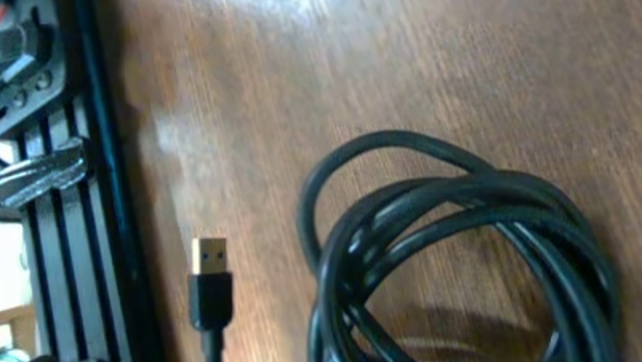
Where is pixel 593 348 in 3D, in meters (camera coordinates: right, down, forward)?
(0.075, 0.046, 0.140)

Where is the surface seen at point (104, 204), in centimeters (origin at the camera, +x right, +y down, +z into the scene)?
(-10.1, 1.1, 24.4)

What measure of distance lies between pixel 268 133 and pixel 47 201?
0.399 ft

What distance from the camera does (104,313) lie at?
9.23 inches

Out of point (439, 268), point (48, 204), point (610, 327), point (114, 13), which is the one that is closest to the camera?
point (610, 327)

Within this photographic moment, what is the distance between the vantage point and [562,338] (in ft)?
0.477

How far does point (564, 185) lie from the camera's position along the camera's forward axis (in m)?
0.167

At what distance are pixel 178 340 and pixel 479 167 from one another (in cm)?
15.7

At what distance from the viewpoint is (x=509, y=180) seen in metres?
0.149

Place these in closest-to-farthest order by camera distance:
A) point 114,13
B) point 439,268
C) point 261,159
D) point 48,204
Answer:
point 439,268, point 261,159, point 48,204, point 114,13

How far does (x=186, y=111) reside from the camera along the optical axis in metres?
0.249

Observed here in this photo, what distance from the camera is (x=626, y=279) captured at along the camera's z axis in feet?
0.509

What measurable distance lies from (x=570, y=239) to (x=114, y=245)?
0.630 ft

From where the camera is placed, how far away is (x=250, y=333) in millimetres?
218

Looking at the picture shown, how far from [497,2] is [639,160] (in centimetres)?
7.2

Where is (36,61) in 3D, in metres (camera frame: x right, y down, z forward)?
(-0.139, -0.058, 0.256)

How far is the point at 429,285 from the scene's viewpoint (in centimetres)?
18.4

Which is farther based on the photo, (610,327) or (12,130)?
(12,130)

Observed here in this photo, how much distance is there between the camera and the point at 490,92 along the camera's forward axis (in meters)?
0.183

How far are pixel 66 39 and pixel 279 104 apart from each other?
12.0 centimetres

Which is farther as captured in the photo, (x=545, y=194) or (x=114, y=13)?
(x=114, y=13)

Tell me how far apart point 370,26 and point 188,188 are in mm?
110
